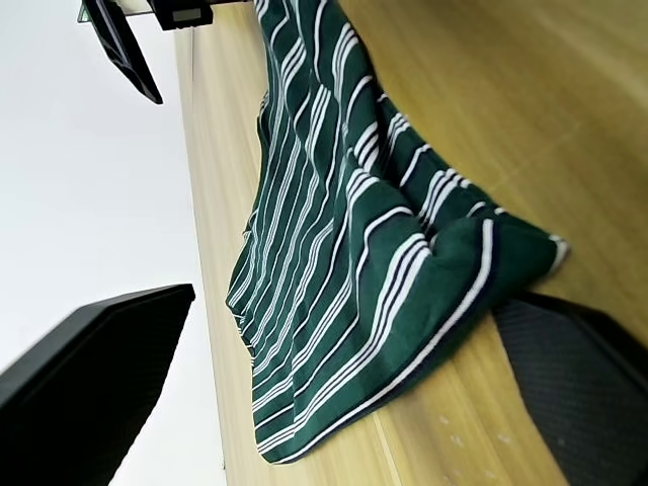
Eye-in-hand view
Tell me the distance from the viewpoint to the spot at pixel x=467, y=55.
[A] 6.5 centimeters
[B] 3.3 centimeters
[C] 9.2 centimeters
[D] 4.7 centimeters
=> [C] 9.2 centimeters
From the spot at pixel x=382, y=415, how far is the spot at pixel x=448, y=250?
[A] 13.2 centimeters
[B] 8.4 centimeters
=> [B] 8.4 centimeters
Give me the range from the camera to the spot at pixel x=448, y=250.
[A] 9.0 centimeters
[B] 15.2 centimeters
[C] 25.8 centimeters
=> [A] 9.0 centimeters
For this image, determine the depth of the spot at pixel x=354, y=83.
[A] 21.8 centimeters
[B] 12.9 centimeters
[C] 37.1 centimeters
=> [B] 12.9 centimeters
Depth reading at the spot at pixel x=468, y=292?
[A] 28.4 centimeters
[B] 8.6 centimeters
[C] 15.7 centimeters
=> [B] 8.6 centimeters
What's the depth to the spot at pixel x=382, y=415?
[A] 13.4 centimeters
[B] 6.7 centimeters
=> [A] 13.4 centimeters
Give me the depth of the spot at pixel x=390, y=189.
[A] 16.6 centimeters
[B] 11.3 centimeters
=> [B] 11.3 centimeters
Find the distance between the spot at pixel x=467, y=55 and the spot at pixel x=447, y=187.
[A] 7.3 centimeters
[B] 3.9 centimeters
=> [B] 3.9 centimeters
